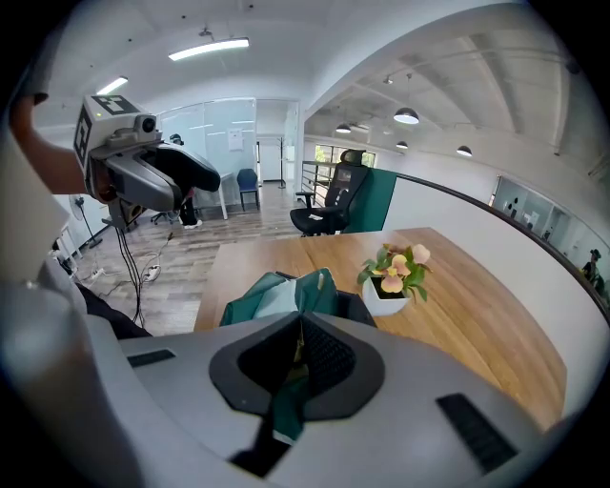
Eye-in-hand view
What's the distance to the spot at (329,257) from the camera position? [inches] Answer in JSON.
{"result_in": 16.0}
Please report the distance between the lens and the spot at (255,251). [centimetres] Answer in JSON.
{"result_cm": 41.3}
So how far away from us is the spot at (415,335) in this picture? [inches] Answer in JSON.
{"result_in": 8.2}
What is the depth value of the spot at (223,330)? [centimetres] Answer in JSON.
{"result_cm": 6.4}
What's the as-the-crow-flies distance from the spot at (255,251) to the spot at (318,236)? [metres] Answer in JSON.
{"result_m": 0.219}
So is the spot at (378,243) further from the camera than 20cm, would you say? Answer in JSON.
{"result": true}
